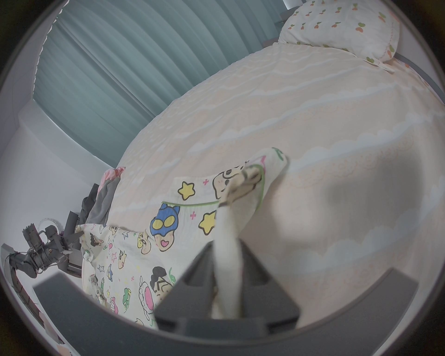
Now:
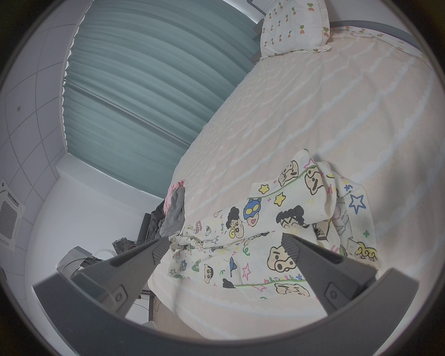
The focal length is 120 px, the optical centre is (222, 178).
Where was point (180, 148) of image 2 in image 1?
[144, 119]
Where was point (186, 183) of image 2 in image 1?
[124, 173]
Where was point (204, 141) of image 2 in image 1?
[162, 121]
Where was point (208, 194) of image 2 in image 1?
[122, 227]
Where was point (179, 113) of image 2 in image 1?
[153, 77]
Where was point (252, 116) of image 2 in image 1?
[228, 109]
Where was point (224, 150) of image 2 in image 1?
[160, 157]
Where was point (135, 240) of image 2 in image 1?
[79, 213]
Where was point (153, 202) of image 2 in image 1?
[105, 172]
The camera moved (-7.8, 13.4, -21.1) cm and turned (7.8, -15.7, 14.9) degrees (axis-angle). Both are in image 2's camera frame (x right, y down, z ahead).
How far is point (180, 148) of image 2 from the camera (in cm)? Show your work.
Same point in image 1: (144, 119)
Lens distortion: too large to triangulate
Estimated depth ≈ 171.2 cm
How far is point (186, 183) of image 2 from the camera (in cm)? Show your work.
Same point in image 1: (124, 173)
Lens distortion: too large to triangulate
Estimated depth ≈ 81.4 cm
